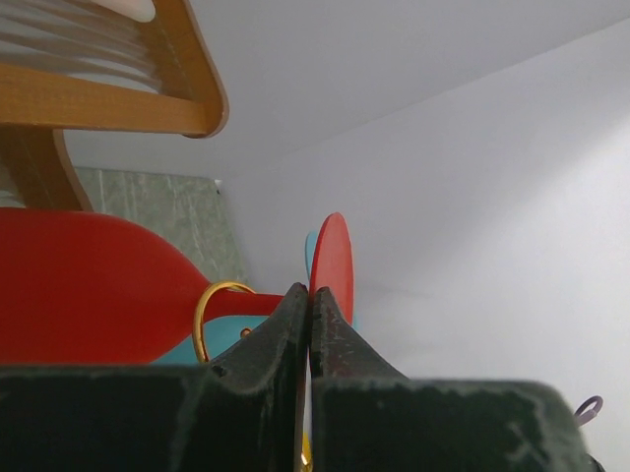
How far does the camera sit from the point at 196,301?

approximately 16cm

From where this photo was taken, how far away is the point at 494,305?

approximately 84cm

the depth at the point at 404,365?

approximately 90cm

Tell me the distance from the viewpoint to the point at 562,77.

approximately 77cm

What distance separates the point at 326,183 from the camera?

approximately 91cm

Please compute the straight-line distance between the point at 562,77 and the point at 185,268.

approximately 85cm

Tell me which of the point at 458,324 and the point at 185,268 is more distant from the lens.

the point at 458,324

